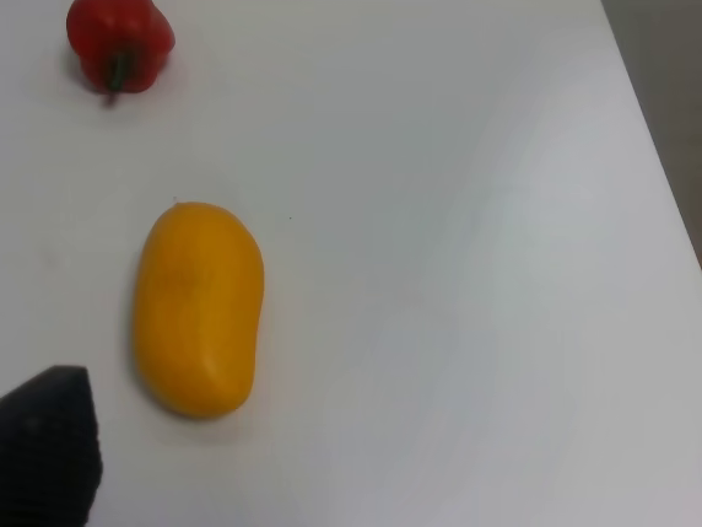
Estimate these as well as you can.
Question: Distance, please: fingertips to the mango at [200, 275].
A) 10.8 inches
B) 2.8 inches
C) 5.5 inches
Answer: A)

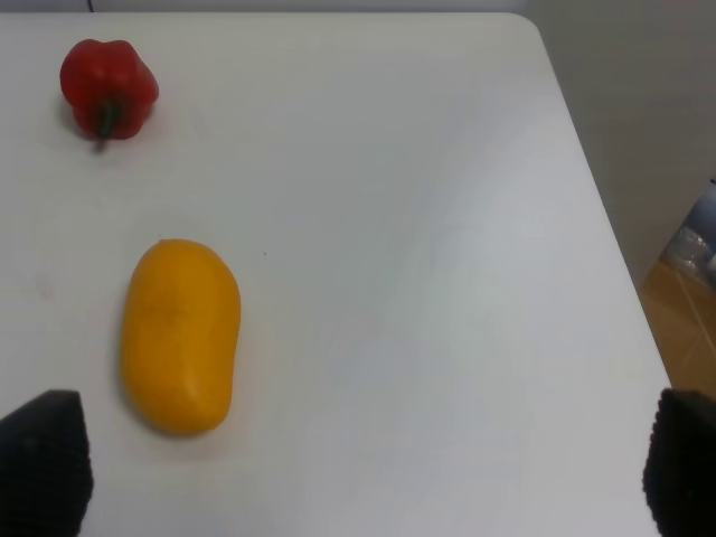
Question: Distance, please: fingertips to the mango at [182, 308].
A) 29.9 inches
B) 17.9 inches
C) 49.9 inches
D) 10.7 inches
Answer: D)

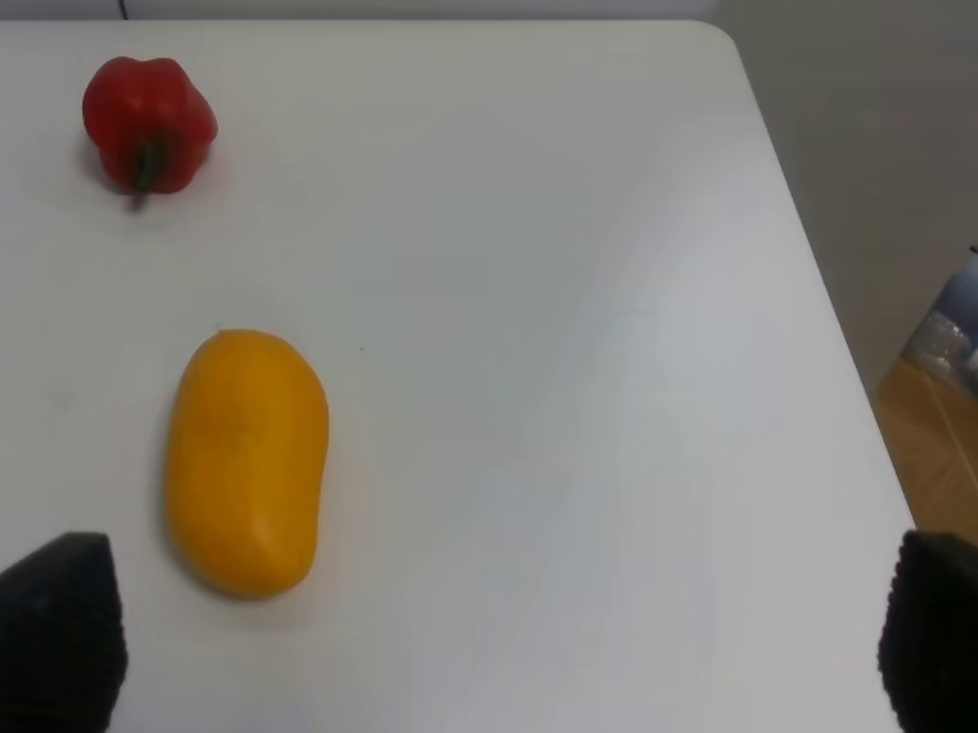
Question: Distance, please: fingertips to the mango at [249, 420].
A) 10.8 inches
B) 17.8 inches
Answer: A)

